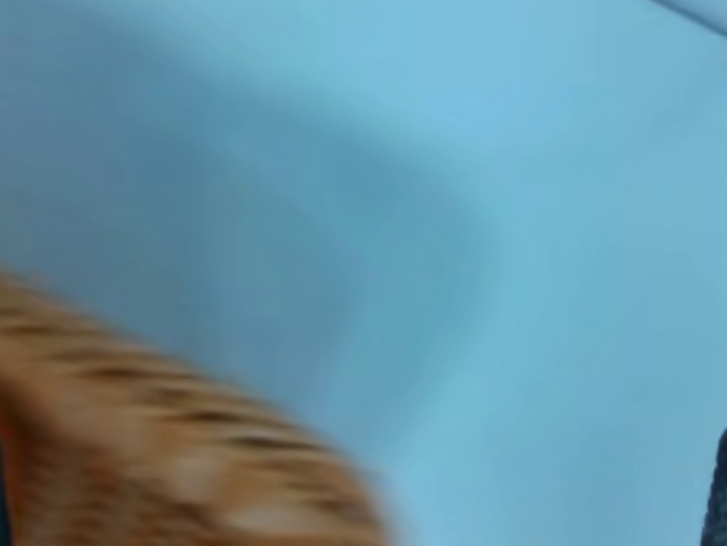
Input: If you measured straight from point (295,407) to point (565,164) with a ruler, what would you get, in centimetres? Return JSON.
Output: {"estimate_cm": 12.6}
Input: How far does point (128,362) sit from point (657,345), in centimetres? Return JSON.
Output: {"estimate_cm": 18.4}
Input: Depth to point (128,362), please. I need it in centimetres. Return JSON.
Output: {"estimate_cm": 23.4}
